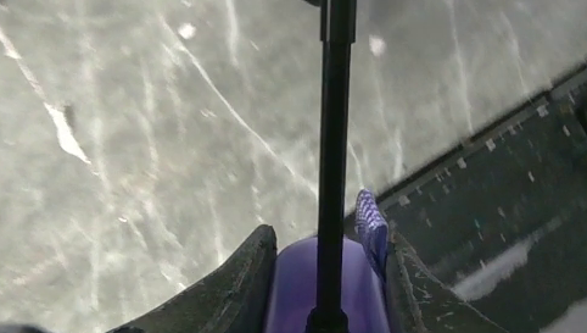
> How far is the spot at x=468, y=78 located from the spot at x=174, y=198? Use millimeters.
182mm
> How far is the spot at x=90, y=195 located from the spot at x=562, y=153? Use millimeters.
273mm
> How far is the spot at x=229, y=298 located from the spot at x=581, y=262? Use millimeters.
276mm
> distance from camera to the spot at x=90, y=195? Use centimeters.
30.2cm
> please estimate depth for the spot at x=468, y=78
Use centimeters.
30.2cm
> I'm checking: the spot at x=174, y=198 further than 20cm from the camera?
yes
